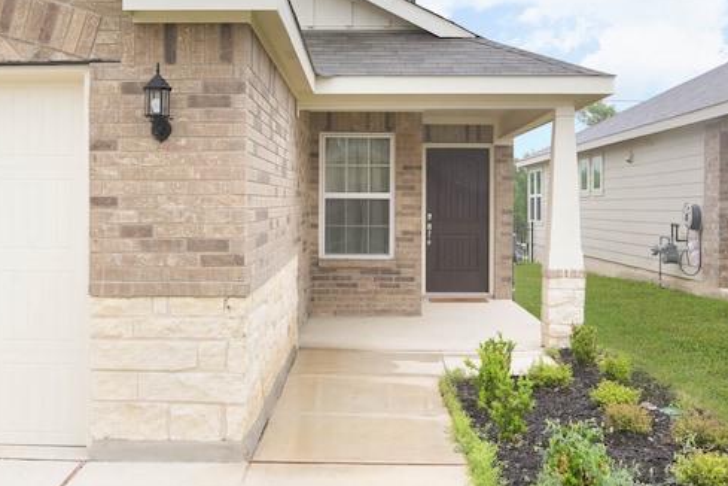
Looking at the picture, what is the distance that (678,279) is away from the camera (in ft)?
36.9

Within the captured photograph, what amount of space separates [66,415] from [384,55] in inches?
176

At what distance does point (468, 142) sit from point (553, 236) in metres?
3.34

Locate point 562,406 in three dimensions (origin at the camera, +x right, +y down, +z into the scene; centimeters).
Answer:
(145, 119, 484)

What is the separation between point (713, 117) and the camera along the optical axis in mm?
9519

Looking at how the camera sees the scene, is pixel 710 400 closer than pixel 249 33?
No

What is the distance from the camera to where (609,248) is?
1466 cm

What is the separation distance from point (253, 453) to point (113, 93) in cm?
224

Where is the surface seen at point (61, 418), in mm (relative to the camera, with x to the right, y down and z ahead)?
(-1806, 1043, 3937)

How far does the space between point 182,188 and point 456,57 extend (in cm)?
380

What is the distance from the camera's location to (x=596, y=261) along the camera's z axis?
15.5 m

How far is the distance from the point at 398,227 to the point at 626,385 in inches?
139

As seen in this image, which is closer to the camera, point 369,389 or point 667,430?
point 667,430

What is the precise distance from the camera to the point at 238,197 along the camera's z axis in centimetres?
366

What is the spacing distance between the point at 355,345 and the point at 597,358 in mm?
2347

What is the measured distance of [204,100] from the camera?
11.8 feet

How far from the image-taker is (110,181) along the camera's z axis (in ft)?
12.0

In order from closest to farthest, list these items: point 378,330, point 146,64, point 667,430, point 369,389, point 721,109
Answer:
point 146,64
point 667,430
point 369,389
point 378,330
point 721,109

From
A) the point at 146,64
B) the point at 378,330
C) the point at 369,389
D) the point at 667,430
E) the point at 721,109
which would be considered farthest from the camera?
the point at 721,109

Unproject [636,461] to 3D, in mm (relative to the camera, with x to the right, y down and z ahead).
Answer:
(1560, 1247, 3805)

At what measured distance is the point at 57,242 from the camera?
3849 millimetres

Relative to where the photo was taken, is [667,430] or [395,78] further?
[395,78]

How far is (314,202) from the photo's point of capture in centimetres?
806
